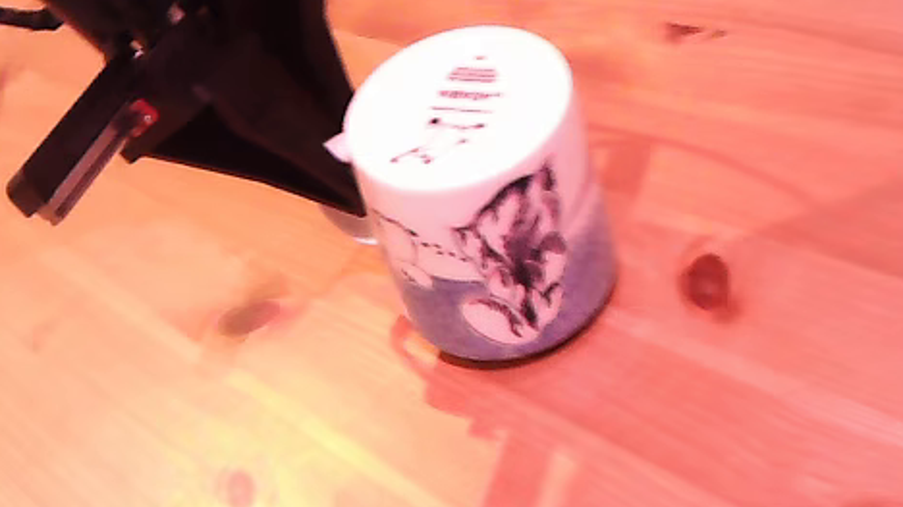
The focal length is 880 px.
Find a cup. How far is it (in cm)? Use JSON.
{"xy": [465, 137], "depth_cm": 25.9}
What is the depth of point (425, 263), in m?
0.278
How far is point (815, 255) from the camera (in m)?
0.298
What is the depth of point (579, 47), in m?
0.404
